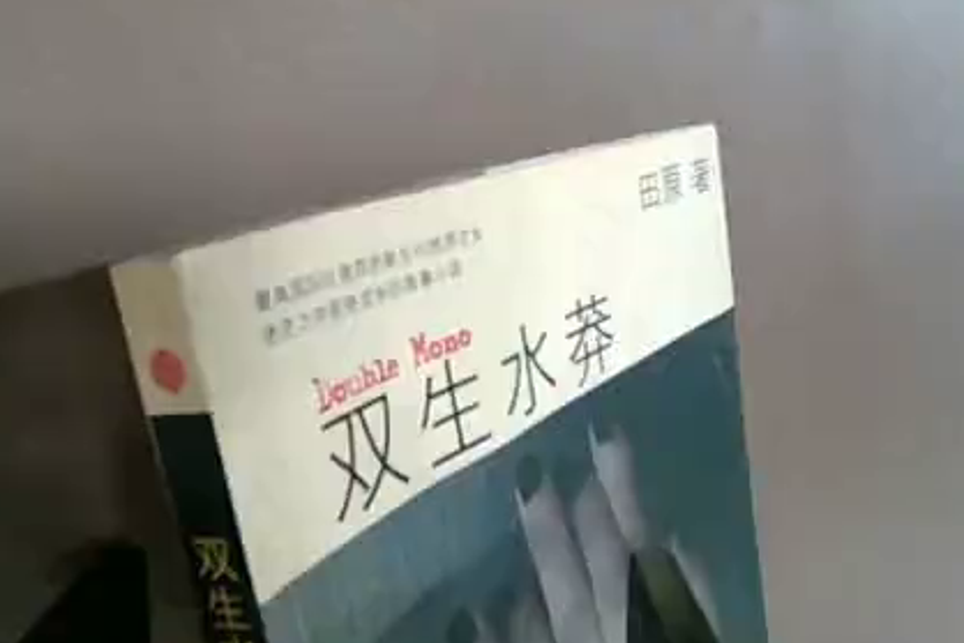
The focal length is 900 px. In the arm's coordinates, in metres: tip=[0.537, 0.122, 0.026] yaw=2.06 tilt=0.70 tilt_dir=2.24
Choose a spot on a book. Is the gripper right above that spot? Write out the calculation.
Book: at (443, 411)
Going straight down, the gripper lands at: (392, 570)
Error right in the picture ≈ 0.007 m
Error up in the picture ≈ 0.028 m
Picture right, in the arm's axes = (cos(yaw), sin(yaw)) = (cos(2.06), sin(2.06)) = (-0.470, 0.883)
Picture up, in the arm's axes = (-sin(yaw), cos(yaw)) = (-0.883, -0.470)
Move = error right · picture right + error up · picture up = 0.007 · (-0.470, 0.883) + 0.028 · (-0.883, -0.470) = (-0.028, -0.007) m
New position = tip + move = (0.537, 0.122) + (-0.028, -0.007) = (0.509, 0.115) m
Length of the move = √((-0.028)² + (-0.007)²) = 0.029 m
Lined up (within 0.02 m)? 0.029 ≥ 0.02, so no
